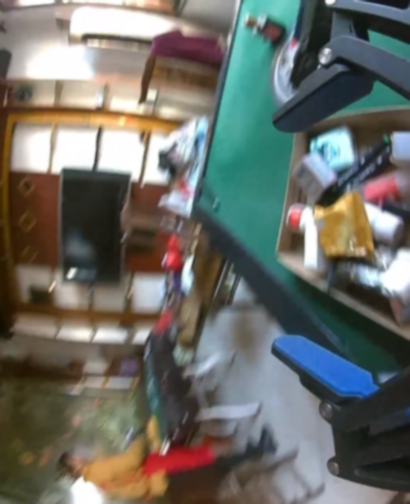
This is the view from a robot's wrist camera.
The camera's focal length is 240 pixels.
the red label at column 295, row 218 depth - 0.31 m
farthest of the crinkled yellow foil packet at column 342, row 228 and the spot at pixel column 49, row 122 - the spot at pixel column 49, row 122
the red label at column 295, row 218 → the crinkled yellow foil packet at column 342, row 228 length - 0.11 m
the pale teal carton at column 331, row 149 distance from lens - 0.26 m
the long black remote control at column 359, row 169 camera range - 0.22 m
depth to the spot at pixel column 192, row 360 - 2.80 m
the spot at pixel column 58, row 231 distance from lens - 2.06 m
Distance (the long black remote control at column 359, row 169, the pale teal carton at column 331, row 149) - 0.05 m
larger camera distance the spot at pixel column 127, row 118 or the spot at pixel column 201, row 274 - the spot at pixel column 127, row 118
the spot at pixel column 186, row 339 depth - 2.75 m
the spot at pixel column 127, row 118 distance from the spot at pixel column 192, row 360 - 2.77 m
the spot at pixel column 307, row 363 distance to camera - 0.08 m
